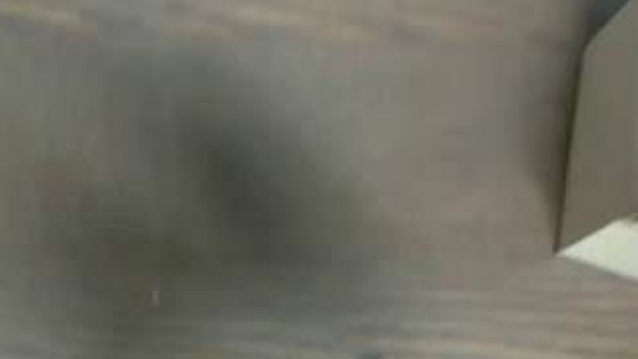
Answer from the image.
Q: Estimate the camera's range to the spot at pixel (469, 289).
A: 12.3in
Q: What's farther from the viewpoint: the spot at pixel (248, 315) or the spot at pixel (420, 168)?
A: the spot at pixel (420, 168)
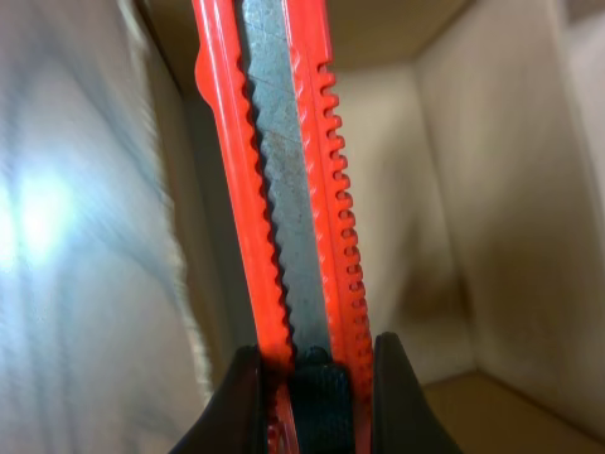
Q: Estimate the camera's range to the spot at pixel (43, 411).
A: 8.1in
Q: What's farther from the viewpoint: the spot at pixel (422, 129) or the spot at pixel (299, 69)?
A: the spot at pixel (422, 129)
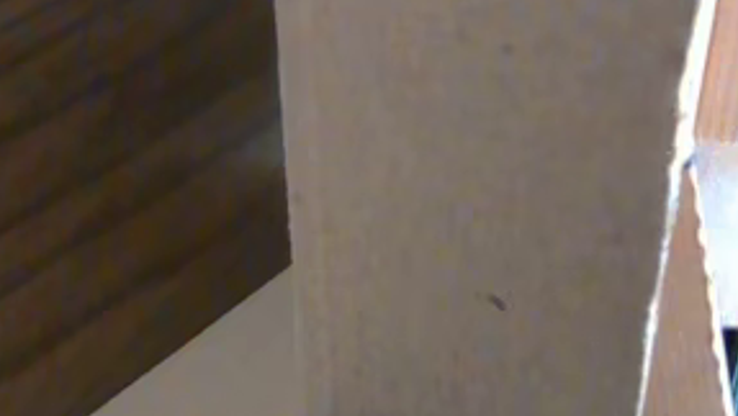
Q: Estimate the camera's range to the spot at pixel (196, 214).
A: 9.1in
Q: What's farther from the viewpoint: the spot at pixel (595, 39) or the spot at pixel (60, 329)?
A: the spot at pixel (60, 329)
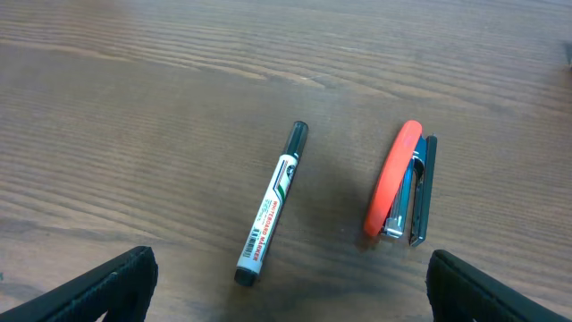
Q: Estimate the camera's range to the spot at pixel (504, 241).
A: 8.2in
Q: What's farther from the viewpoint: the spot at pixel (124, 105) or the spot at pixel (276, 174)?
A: the spot at pixel (124, 105)
